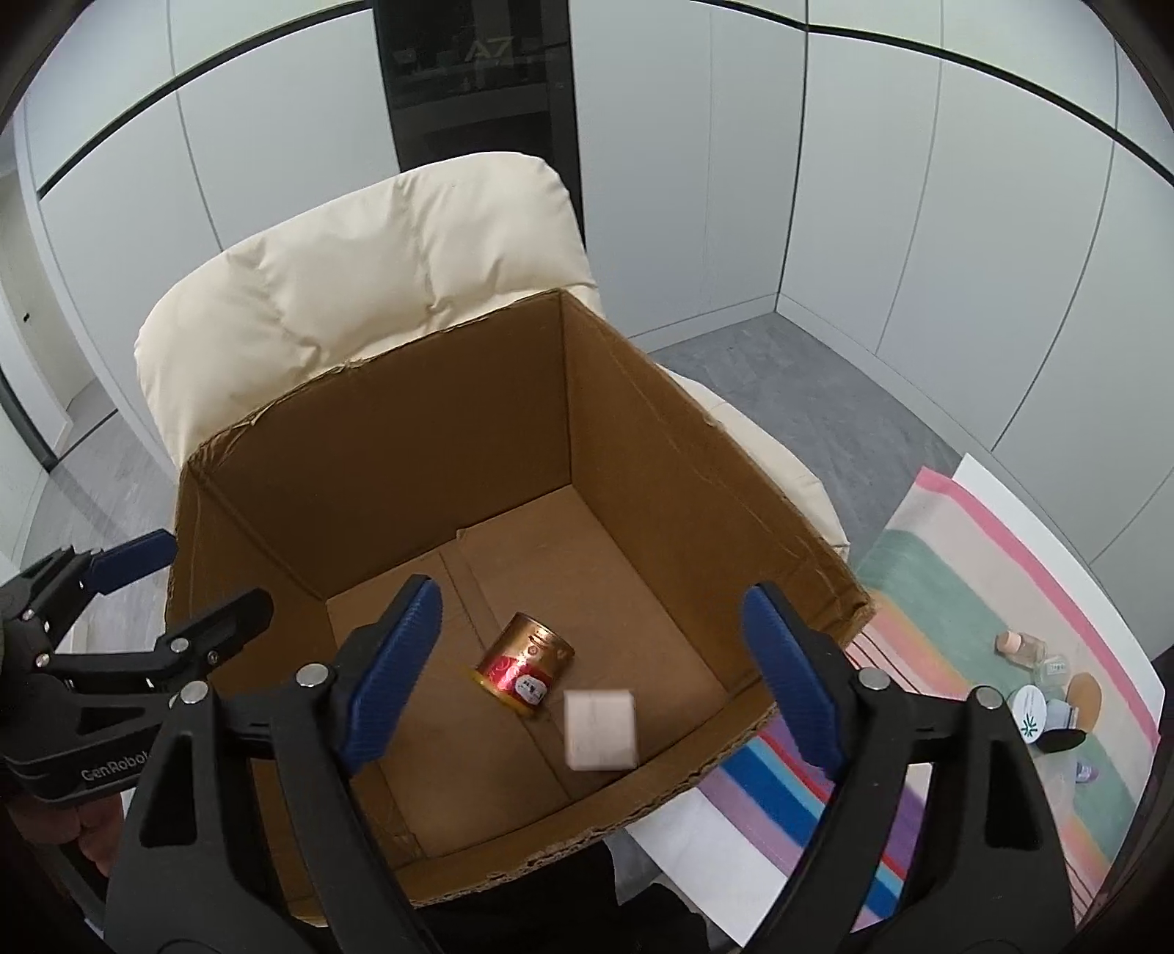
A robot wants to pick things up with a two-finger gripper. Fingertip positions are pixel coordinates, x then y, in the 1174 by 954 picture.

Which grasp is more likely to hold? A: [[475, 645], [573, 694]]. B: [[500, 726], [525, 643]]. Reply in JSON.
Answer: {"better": "A", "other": "finger_hits_object"}

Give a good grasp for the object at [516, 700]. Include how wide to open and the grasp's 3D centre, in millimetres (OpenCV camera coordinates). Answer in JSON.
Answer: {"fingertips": [[486, 642], [564, 693]], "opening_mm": 71, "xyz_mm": [-48, 150, 304]}

